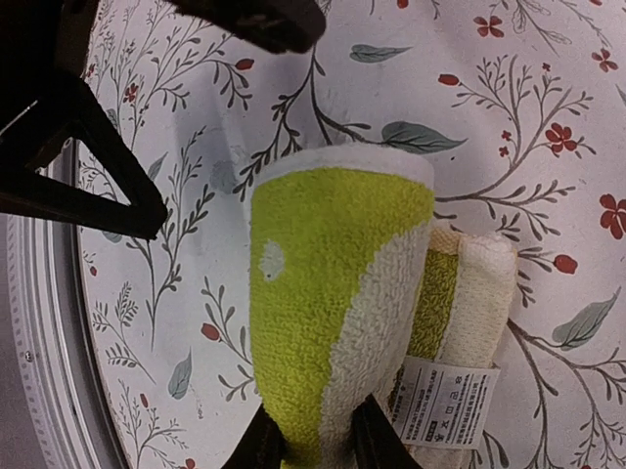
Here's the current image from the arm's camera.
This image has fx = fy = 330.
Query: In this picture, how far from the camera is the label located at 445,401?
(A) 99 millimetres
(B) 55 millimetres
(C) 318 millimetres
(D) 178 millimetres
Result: (A) 99 millimetres
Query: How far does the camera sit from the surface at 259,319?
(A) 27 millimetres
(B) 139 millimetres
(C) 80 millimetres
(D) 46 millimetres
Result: (C) 80 millimetres
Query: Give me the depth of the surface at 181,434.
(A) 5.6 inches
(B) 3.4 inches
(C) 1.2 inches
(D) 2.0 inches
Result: (A) 5.6 inches
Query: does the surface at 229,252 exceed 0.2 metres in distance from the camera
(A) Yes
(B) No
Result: (B) No
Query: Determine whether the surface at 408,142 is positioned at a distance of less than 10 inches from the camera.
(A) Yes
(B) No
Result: (A) Yes
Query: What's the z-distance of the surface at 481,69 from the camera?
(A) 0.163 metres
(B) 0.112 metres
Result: (B) 0.112 metres
